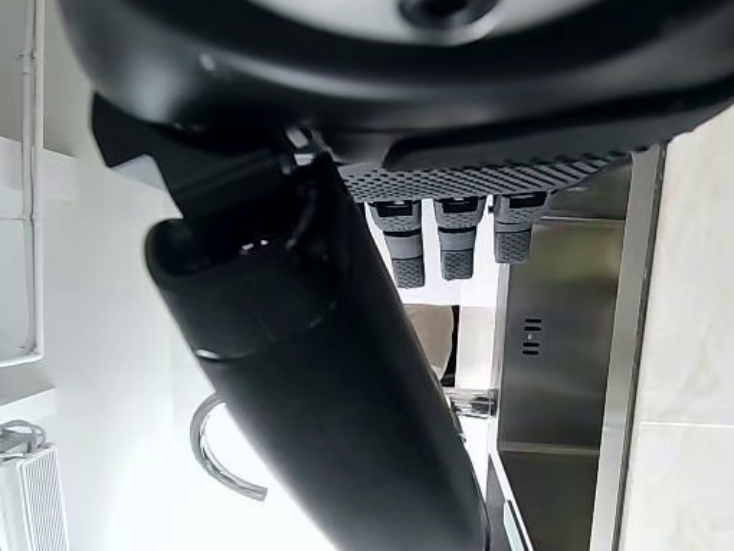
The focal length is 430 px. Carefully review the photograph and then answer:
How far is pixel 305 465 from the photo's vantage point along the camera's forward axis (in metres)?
0.067

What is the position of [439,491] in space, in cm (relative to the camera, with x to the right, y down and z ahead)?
(1.3, 3.7, 7.1)

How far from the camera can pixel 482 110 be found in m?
0.053

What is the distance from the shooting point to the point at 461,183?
9.4 centimetres

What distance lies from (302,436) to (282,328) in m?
0.019

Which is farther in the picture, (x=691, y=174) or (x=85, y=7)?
(x=691, y=174)

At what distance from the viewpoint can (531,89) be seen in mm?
50

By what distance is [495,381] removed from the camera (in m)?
0.484

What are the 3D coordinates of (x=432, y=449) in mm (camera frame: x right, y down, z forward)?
(11, 29, 69)

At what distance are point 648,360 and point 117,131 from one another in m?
0.194

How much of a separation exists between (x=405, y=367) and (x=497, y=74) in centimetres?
4.0

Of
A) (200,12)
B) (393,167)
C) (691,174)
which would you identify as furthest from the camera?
(691,174)

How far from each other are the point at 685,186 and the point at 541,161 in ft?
0.417

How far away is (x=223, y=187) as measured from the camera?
0.179ft

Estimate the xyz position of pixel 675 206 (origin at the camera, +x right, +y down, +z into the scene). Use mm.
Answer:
(119, -27, 162)

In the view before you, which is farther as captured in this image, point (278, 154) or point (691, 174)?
point (691, 174)

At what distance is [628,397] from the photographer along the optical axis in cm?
18.1

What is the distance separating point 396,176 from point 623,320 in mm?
158

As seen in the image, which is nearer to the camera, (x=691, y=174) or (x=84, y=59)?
(x=84, y=59)

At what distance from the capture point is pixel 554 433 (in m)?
0.455

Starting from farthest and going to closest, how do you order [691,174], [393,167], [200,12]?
1. [691,174]
2. [393,167]
3. [200,12]

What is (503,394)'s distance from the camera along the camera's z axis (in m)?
0.467
